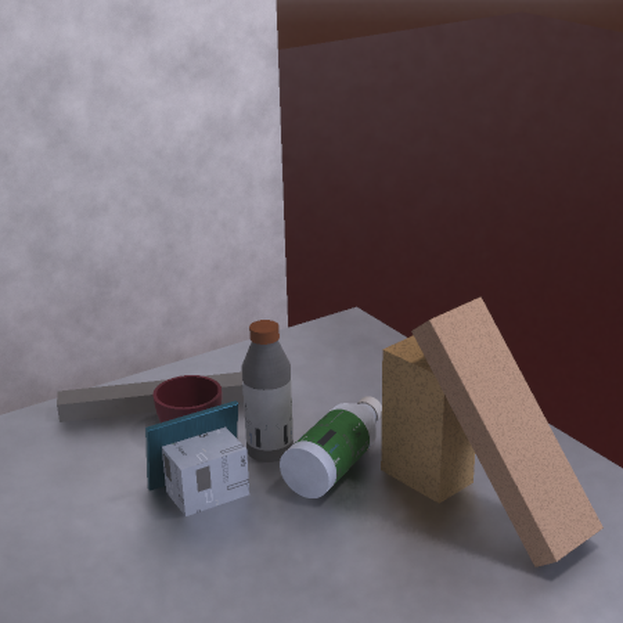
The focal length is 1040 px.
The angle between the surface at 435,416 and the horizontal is 90 degrees.
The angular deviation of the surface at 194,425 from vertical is 10 degrees.
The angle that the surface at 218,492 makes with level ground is 90 degrees.
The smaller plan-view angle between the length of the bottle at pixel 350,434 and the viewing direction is 31 degrees.
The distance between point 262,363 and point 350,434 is 115mm.
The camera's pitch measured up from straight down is 64 degrees.
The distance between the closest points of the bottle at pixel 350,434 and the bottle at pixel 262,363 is 24mm.
